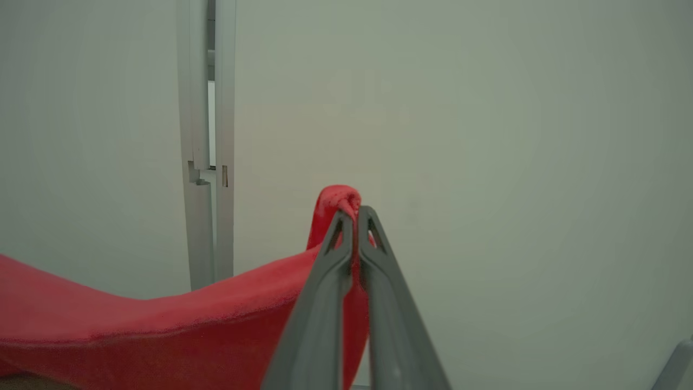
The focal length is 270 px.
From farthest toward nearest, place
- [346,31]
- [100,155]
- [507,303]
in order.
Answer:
[507,303] > [100,155] > [346,31]

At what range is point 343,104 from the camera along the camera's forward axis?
40.6 centimetres

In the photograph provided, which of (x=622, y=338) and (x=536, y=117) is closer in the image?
(x=536, y=117)

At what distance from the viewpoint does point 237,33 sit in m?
0.386

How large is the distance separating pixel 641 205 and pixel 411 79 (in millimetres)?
453

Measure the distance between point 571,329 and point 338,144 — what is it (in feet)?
1.829

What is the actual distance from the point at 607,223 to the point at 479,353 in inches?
12.82

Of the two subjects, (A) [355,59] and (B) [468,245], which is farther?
(B) [468,245]

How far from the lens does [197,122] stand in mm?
414

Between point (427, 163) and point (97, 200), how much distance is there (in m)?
0.556

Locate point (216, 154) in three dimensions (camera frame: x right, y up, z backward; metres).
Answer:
(-0.206, 0.066, -0.424)

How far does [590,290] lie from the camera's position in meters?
0.471

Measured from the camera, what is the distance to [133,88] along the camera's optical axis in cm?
39.9

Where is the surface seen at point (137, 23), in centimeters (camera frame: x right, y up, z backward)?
(-30.8, 25.5, -37.9)

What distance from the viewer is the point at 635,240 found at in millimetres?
448

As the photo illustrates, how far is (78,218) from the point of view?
1.467 feet

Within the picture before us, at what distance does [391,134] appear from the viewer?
0.415 meters

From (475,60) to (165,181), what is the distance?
0.520 meters

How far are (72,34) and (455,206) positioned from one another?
65.6 centimetres

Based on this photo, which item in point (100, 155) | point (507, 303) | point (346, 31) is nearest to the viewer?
point (346, 31)

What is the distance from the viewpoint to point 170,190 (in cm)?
43.6

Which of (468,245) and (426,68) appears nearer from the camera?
(426,68)

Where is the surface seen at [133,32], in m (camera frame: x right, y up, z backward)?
(-0.315, 0.243, -0.381)
